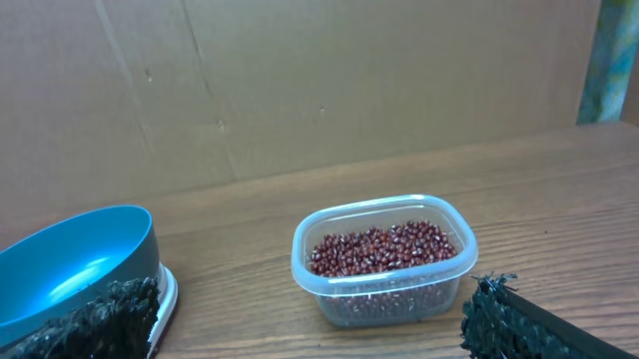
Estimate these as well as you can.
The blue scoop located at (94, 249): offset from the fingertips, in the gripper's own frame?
26.7 cm to the left, 16.6 cm down, 23.9 cm forward
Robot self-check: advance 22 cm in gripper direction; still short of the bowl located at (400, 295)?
no
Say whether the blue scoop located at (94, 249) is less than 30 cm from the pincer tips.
no
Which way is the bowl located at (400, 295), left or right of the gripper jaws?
right
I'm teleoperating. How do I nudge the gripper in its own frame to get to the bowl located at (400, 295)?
6.8 cm to the right, 12.6 cm down, 12.9 cm forward
